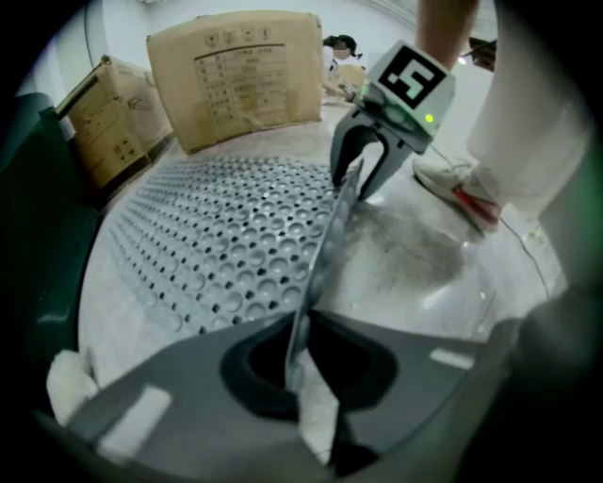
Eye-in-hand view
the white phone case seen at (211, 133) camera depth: not in the image
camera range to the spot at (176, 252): 16.3 cm
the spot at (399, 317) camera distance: 12.4 cm
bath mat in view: yes
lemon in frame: no
